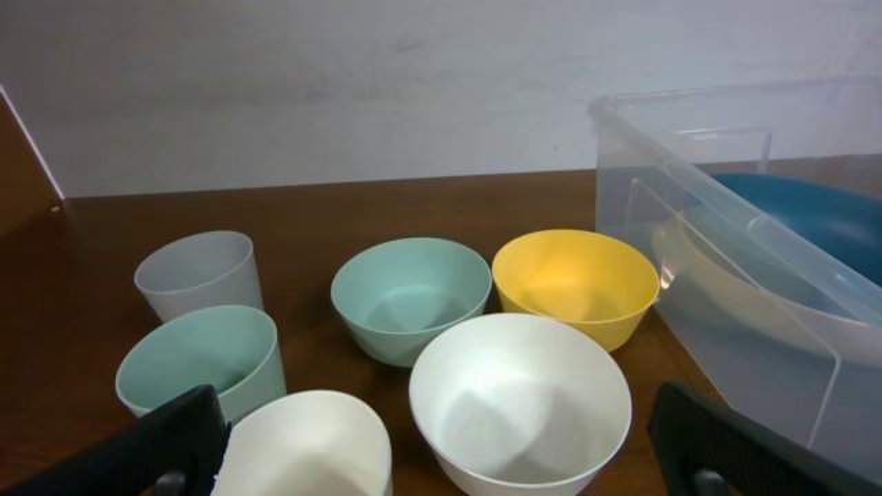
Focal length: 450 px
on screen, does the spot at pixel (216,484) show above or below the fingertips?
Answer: In the image, the spot at pixel (216,484) is below the fingertips.
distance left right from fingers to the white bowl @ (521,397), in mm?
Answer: Something like 50 mm right.
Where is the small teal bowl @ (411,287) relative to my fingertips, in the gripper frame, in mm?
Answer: It's 28 mm left, 131 mm down and 268 mm forward.
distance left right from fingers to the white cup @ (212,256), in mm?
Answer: Something like 176 mm left.
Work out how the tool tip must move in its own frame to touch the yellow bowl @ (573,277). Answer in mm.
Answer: The fingertips will meet the yellow bowl @ (573,277) after a gripper-frame move of 114 mm right, 122 mm down and 269 mm forward.
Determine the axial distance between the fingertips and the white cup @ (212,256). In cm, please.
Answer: Something like 23 cm.
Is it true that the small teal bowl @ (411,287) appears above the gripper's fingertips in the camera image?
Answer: Yep.
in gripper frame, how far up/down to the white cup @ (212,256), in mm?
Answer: The up/down offset of the white cup @ (212,256) from the tool axis, in gripper coordinates, is 83 mm down.
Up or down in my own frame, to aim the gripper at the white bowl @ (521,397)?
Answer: In the tool frame, pointing straight at the white bowl @ (521,397) requires the gripper to move down.
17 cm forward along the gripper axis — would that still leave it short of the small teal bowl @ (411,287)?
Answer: yep
